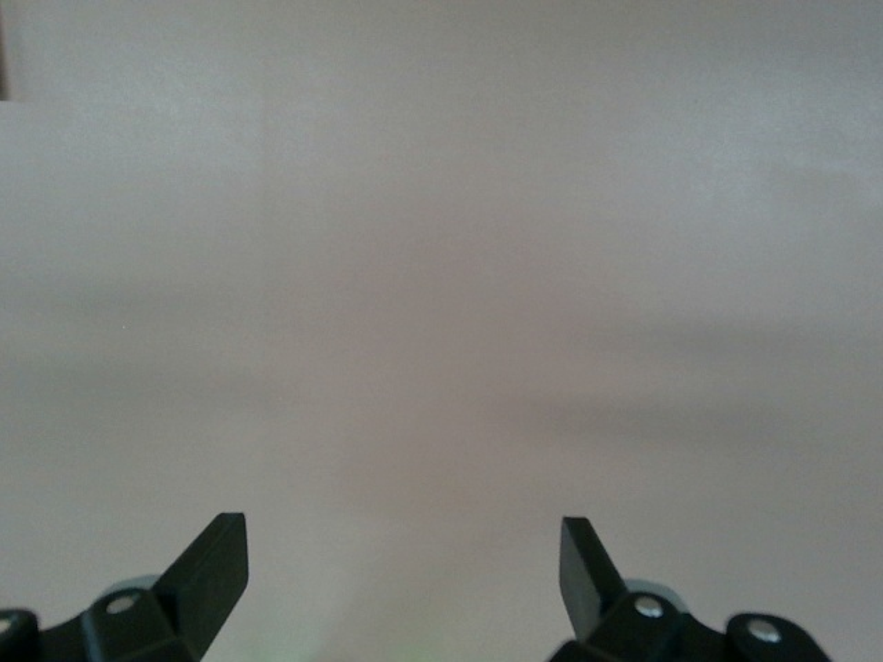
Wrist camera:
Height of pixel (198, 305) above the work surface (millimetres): 0
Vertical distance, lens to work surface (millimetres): 511
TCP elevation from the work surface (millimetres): 367
